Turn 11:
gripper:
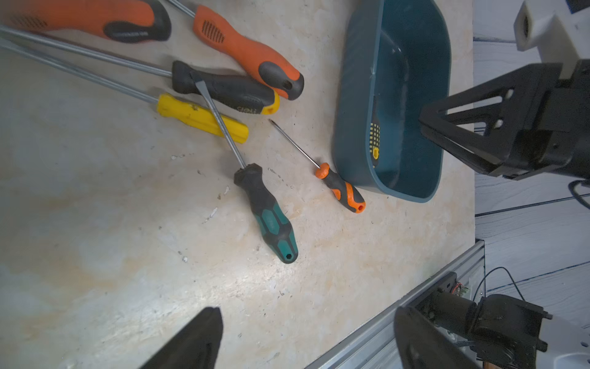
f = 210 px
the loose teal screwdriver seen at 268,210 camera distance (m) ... 0.184
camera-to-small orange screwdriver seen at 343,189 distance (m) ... 0.243
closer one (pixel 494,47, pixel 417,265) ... pixel 417,265
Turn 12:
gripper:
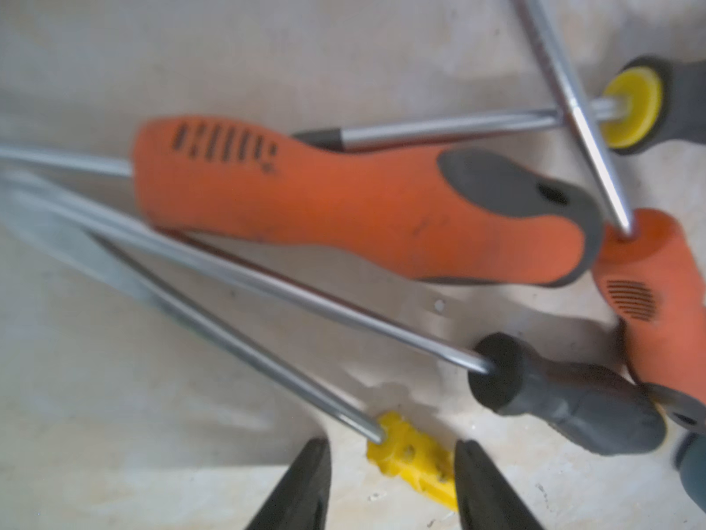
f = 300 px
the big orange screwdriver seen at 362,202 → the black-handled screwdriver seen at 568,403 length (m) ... 0.082
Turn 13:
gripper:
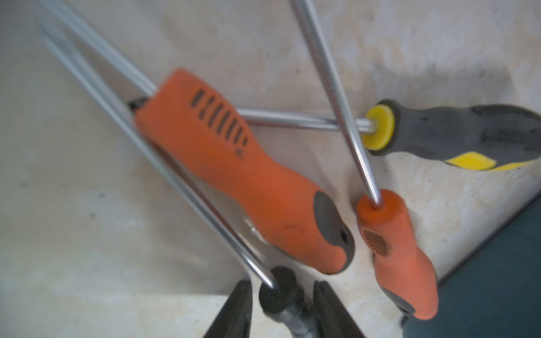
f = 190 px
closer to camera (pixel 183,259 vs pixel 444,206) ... pixel 183,259
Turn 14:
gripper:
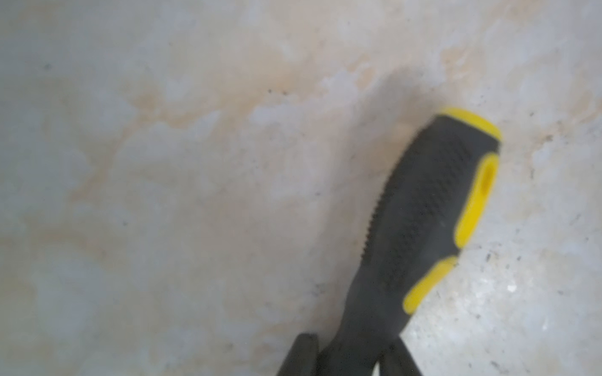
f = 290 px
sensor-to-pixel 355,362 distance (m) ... 0.078
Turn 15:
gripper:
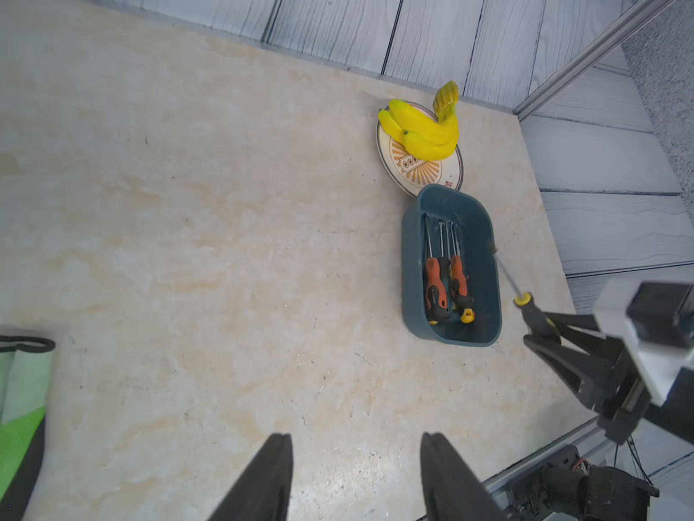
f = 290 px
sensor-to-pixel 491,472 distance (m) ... 0.455
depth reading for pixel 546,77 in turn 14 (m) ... 0.075
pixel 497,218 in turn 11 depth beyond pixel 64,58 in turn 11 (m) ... 0.442
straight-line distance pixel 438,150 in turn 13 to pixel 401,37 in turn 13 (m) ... 0.037
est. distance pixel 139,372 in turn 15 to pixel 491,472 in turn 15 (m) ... 0.522
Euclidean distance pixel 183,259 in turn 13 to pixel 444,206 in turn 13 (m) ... 0.148
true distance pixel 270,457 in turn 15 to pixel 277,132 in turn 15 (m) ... 0.461
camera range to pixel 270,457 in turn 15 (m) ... 0.076
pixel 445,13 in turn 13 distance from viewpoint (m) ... 0.064
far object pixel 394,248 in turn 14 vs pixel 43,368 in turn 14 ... pixel 43,368 in turn 14
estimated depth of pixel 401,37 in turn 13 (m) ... 0.063
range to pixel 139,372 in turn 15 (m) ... 0.308
